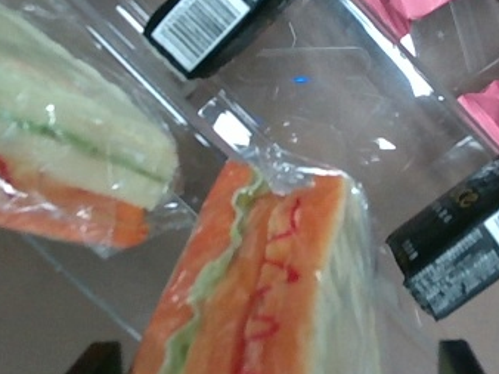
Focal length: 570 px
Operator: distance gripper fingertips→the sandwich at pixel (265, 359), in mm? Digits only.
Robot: 28
